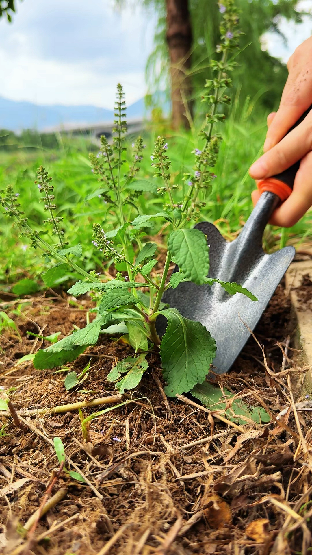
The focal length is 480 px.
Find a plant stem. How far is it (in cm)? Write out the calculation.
Position in the image: (162, 284)
Edge pixels: (152, 315), (170, 252)
Size in pixels = √((170 − 152)² + (315 − 252)²) = 66 px
Physical size ≈ 5.2 cm
Distance from the camera = focal length × physical size ÷ size in pixels = 480 × 5.2 ÷ 66 = 37.8 cm
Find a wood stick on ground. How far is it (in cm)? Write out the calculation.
Position in the image: (71, 407)
Edge pixels: (18, 414), (121, 398)
Size in pixels = √((121 − 18)² + (414 − 398)²) = 104 px
Physical size ≈ 8.0 cm
Distance from the camera = focal length × physical size ÷ size in pixels = 480 × 8.0 ÷ 104 = 36.9 cm
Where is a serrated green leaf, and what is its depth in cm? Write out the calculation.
Position in the image: (185, 353)
Edge pixels: (175, 308), (185, 392)
Size in pixels = √((185 − 175)² + (392 − 308)²) = 85 px
Physical size ≈ 6.6 cm
Distance from the camera = focal length × physical size ÷ size in pixels = 480 × 6.6 ÷ 85 = 37.3 cm
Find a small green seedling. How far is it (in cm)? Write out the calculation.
Position in the image: (62, 459)
Edge pixels: (54, 438), (79, 481)
Size in pixels = √((79 − 54)² + (481 − 438)²) = 50 px
Physical size ≈ 3.3 cm
Distance from the camera = focal length × physical size ÷ size in pixels = 480 × 3.3 ÷ 50 = 31.7 cm
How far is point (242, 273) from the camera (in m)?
0.485
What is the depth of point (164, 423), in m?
0.357
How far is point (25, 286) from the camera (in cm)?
55.9
